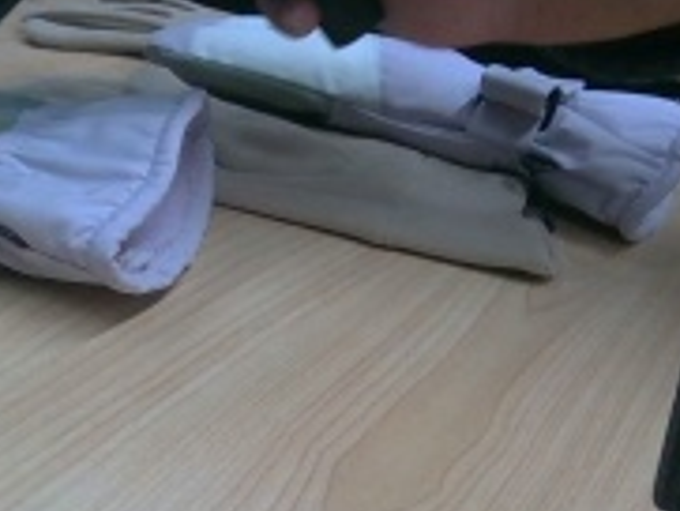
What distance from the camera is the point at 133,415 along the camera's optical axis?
7.61 inches

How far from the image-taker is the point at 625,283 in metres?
0.304

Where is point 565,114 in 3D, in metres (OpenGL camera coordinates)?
(0.086, 0.054, -0.345)

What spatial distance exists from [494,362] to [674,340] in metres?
0.067

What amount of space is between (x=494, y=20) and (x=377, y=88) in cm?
9.3

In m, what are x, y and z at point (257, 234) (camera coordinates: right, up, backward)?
(-0.030, 0.007, -0.291)

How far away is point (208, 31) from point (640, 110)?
18.6 cm

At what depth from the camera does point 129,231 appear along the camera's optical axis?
0.218 metres

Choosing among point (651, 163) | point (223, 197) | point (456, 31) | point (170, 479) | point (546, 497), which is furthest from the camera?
point (651, 163)

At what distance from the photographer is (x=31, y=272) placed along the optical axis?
230 millimetres

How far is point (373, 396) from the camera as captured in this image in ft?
0.721

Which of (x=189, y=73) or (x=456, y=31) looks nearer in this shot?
(x=456, y=31)

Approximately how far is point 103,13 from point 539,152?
268mm

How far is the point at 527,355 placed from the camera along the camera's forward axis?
9.90 inches

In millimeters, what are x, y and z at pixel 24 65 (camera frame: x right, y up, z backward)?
(-168, 102, -421)

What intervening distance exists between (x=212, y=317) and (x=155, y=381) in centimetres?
3.6

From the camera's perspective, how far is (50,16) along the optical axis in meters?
0.467

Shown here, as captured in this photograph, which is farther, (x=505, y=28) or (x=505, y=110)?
(x=505, y=110)

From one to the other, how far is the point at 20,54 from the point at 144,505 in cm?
34.3

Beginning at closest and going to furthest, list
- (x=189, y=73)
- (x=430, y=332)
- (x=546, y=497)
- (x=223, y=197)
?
(x=546, y=497)
(x=430, y=332)
(x=223, y=197)
(x=189, y=73)

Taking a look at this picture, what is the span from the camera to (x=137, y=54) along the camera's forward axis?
17.99 inches

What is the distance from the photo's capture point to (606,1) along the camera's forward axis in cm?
25.5

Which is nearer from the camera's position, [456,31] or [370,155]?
[456,31]
